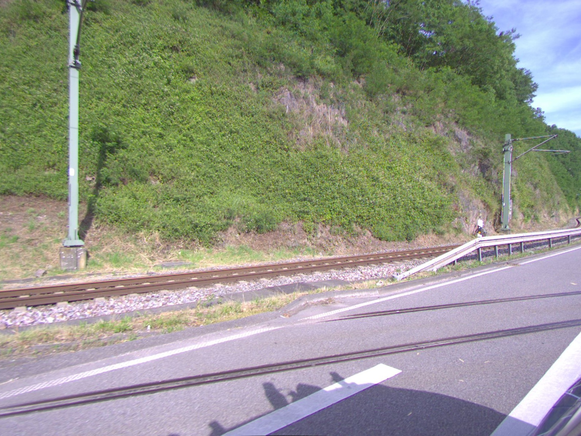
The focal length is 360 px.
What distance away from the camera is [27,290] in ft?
25.1

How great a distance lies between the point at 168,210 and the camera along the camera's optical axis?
13178 millimetres

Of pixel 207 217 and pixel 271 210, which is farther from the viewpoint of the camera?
pixel 271 210

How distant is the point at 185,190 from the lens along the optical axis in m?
15.0

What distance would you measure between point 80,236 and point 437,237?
60.4ft

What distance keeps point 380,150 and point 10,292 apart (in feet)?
70.8

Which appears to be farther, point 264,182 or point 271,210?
point 264,182

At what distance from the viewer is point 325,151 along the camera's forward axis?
2067cm

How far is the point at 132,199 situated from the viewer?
1325 cm

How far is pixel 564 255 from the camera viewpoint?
532 inches

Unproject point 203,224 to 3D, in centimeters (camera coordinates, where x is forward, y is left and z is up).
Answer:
(1317, 318, -23)

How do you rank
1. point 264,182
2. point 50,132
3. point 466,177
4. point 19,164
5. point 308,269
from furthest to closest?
point 466,177
point 264,182
point 50,132
point 19,164
point 308,269

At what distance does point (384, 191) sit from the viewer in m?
20.7

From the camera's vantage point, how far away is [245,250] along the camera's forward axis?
1324 cm

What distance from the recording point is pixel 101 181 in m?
13.4

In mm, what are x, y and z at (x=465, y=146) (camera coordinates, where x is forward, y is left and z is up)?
(31495, -15250, 5959)

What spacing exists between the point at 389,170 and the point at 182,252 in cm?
1566

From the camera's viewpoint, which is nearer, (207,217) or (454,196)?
(207,217)

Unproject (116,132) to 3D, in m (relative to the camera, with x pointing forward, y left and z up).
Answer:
(14.50, 7.08, 3.35)

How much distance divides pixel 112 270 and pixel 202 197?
5097mm

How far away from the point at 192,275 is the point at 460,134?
96.1 feet

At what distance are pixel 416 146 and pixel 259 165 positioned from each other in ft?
47.4

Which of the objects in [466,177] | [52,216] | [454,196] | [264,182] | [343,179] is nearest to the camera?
[52,216]
